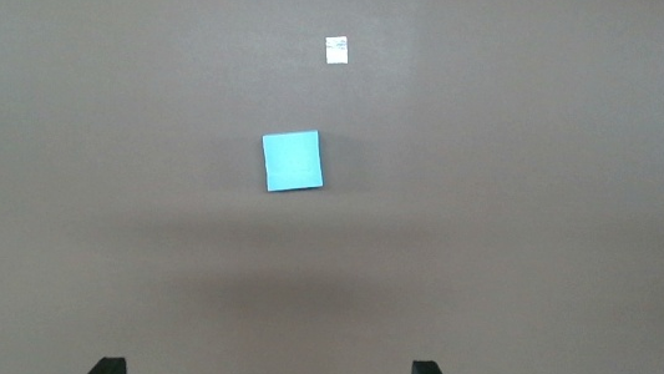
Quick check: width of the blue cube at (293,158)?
6.5 cm
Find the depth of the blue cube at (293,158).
55.1 cm
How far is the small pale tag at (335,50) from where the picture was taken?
55.5 cm
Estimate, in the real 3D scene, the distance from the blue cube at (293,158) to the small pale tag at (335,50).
13.4 cm
